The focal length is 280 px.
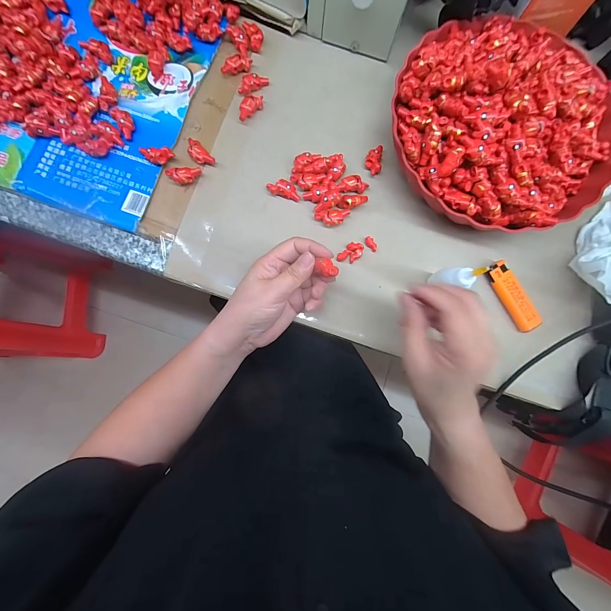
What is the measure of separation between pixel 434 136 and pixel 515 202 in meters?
0.098

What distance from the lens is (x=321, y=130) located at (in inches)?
13.51

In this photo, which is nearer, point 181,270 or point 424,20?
point 181,270

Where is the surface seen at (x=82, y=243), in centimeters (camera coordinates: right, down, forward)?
(-25.3, -7.1, 31.9)

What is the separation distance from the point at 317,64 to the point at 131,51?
22.8 cm

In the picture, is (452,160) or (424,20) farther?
(424,20)

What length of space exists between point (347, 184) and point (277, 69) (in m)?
0.180

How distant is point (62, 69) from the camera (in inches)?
12.49

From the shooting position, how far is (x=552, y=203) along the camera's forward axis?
0.958 feet

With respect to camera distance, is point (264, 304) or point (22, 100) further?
point (22, 100)

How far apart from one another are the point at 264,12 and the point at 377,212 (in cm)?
28.2

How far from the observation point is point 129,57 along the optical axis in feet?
1.118

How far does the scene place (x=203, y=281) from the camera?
0.316 m

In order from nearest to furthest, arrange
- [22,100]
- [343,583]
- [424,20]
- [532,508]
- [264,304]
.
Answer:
[343,583] → [264,304] → [22,100] → [424,20] → [532,508]

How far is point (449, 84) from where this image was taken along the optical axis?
0.856 feet

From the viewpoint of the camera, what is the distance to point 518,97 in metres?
0.257

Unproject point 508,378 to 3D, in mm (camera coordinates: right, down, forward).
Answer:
(220, 79, 303)

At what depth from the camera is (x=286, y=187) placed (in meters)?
0.315

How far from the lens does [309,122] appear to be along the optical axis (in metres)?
0.344

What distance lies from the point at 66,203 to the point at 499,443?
1417 millimetres

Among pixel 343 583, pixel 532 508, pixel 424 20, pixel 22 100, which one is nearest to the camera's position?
pixel 343 583

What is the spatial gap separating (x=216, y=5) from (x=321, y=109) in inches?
6.91

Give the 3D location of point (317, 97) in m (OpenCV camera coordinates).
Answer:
(0.015, -0.259, 0.350)
